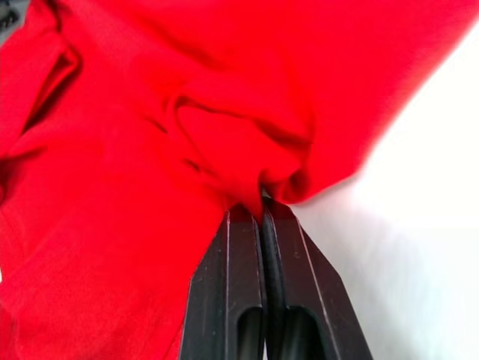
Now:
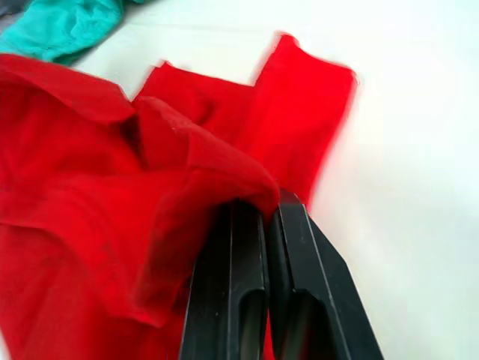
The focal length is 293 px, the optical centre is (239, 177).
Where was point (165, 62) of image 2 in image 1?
out of view
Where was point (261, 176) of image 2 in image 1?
moved
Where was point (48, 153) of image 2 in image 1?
out of view
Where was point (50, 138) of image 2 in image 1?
out of view
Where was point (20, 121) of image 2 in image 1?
out of view
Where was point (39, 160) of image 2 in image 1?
out of view
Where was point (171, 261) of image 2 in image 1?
on the gripper
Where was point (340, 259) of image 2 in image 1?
on the gripper
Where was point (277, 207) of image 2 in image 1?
on the gripper
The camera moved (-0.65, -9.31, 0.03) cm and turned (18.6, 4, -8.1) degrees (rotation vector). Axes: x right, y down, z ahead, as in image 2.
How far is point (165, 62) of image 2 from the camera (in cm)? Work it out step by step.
Match in image 1: out of view, so can't triangulate
Depth by eye ~ 24.7 cm
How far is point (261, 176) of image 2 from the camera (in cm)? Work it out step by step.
Match in image 1: it moved, so can't triangulate
Depth by eye ~ 7.0 cm
